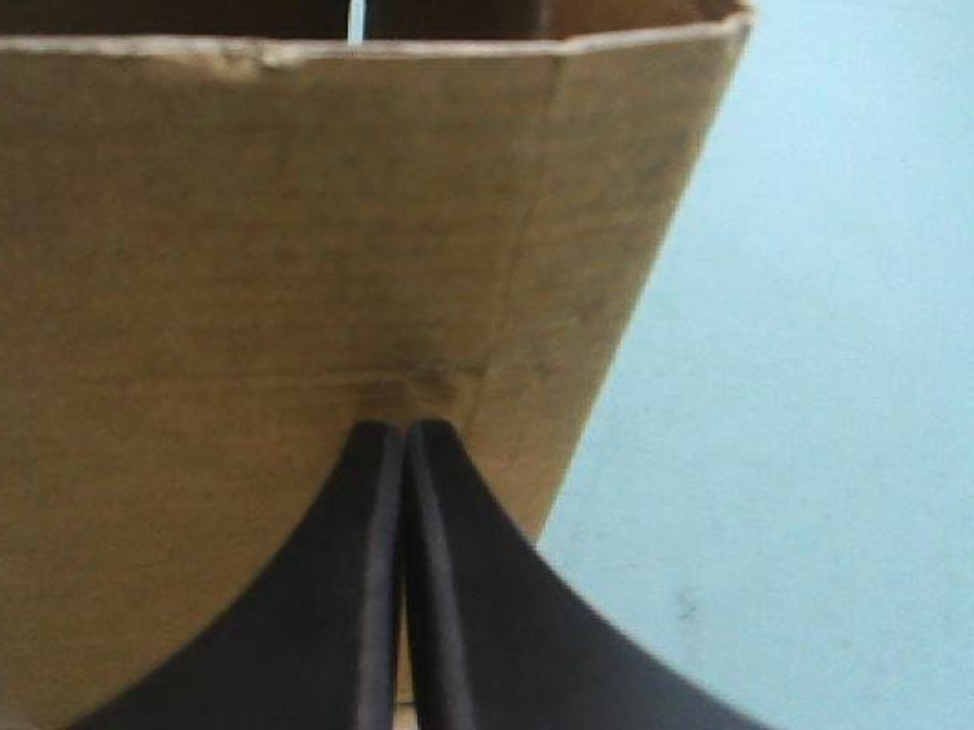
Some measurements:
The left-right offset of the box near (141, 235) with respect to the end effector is 1 in left.
